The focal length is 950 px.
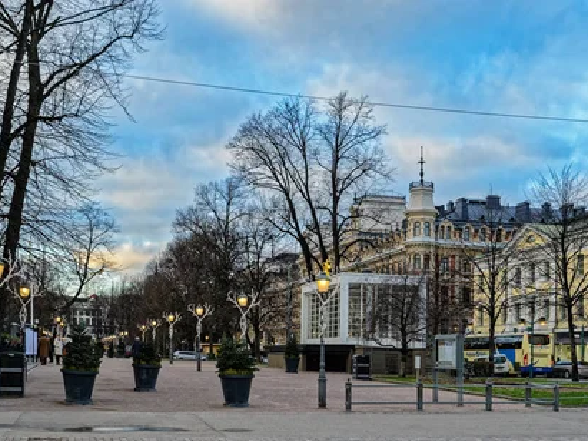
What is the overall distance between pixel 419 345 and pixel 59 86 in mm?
31939

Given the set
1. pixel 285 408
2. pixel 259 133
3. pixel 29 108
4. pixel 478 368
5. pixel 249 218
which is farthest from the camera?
pixel 249 218

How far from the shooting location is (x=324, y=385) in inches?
920

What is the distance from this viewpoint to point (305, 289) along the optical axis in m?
59.5

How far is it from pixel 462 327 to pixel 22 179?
55485 millimetres

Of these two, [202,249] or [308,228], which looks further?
[202,249]

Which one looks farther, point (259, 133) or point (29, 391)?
point (259, 133)

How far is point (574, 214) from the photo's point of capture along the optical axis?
4799cm

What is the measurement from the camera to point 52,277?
110 feet

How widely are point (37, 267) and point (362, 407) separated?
443 inches

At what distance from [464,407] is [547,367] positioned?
4210 centimetres

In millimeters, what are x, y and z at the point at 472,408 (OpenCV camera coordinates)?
(4549, 4785, 24028)

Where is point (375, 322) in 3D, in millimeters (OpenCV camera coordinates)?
(4255, 5335, 49366)

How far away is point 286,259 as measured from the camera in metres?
77.5

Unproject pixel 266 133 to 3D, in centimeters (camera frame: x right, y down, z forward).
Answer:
(-157, -502, 5507)

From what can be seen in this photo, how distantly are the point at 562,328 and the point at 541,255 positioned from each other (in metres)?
8.54

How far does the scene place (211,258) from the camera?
75263mm

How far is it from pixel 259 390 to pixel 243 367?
834 centimetres

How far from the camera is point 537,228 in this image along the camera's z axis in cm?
6619

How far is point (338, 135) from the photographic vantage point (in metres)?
54.9

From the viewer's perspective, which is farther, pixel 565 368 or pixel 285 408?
pixel 565 368

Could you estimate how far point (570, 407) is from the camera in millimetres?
24634

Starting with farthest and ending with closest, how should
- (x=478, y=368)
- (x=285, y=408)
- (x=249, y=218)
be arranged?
(x=249, y=218) → (x=478, y=368) → (x=285, y=408)
